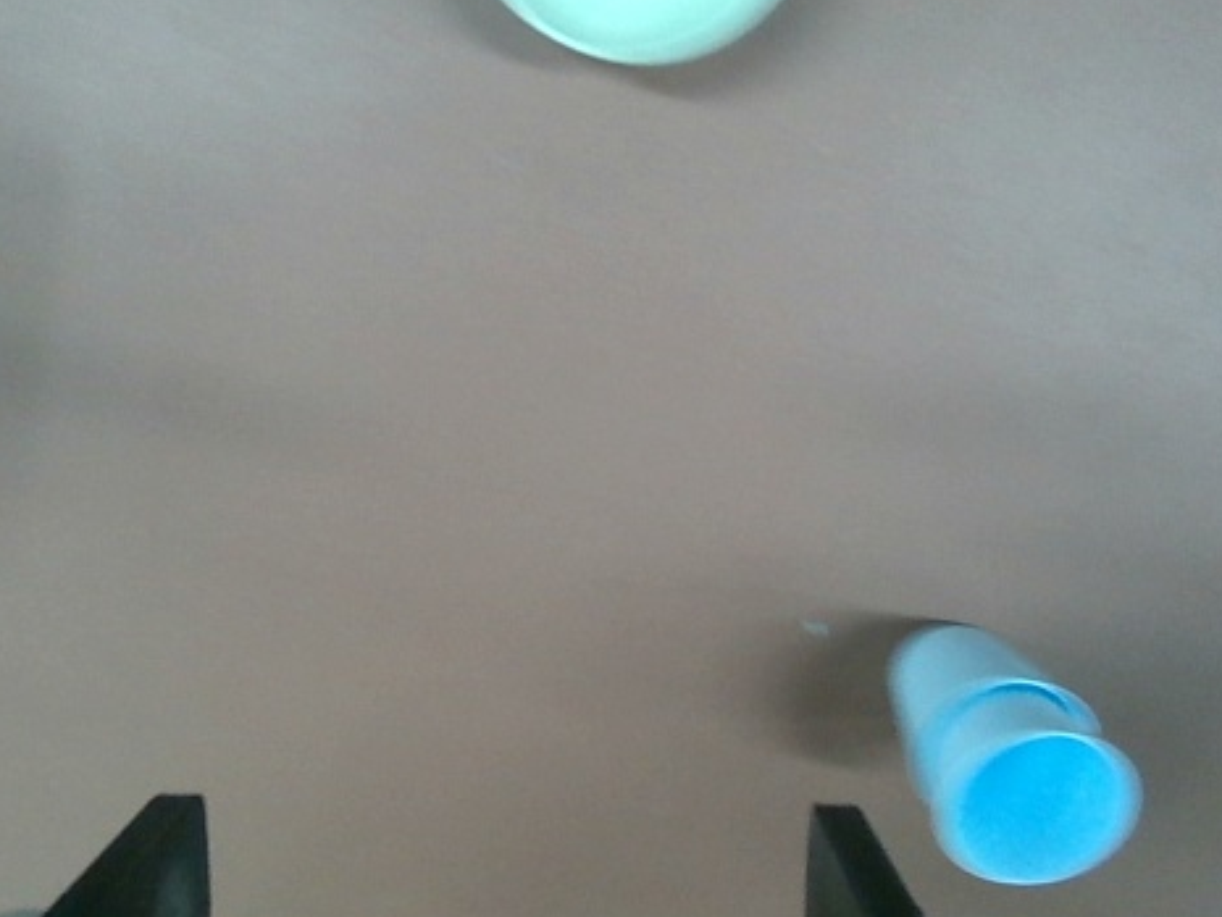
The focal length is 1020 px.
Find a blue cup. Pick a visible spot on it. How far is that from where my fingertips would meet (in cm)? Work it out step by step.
Where the fingertips would meet: at (509, 858), depth ≈ 16.4 cm
Blue cup: at (1028, 792), depth ≈ 42.5 cm
Ahead = object depth - fingertip depth = 42.5 - 16.4 = 26.1 cm
Right of the fingertips ≈ 20.2 cm
Down from the fingertips ≈ 7.2 cm
Total distance = √(ahead² + right² + down²) = √(26.1² + 20.2² + 7.2²) = 33.8 cm
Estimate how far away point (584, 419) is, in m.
0.50
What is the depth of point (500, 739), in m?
0.55
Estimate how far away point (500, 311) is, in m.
0.48
